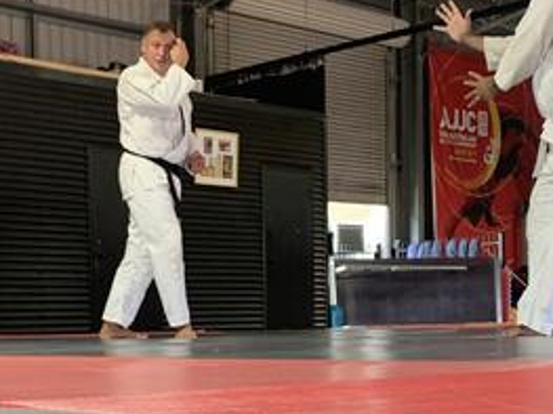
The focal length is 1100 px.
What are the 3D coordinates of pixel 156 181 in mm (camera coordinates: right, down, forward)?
(-611, -129, 5587)

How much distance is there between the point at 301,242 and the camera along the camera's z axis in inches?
431

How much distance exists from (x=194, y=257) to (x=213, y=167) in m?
0.87

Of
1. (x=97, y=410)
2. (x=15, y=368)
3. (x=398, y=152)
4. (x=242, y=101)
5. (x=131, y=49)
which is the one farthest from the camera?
(x=398, y=152)

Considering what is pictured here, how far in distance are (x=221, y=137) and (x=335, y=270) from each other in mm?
3342

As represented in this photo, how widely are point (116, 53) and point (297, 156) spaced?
3.15 meters

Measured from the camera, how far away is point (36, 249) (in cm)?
843

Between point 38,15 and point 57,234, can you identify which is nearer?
point 57,234

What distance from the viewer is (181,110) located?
18.8ft

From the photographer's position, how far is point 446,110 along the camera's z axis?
17046 millimetres

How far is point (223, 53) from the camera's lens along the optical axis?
551 inches

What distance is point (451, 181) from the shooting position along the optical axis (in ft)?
56.2

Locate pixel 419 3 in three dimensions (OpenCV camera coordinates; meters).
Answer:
(2.10, -3.02, 16.64)

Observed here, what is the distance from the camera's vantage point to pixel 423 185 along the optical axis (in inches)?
659

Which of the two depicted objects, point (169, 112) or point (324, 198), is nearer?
point (169, 112)

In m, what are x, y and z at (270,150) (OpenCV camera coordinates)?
(-0.07, -0.55, 10.65)

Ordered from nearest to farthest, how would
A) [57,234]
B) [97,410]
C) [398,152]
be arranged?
[97,410] → [57,234] → [398,152]

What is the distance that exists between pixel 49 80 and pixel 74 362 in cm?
585

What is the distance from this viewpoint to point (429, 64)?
16840mm

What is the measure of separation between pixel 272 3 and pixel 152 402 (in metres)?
11.9

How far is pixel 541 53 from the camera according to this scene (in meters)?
4.11

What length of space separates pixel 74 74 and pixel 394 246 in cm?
770

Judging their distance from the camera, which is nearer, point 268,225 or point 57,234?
point 57,234
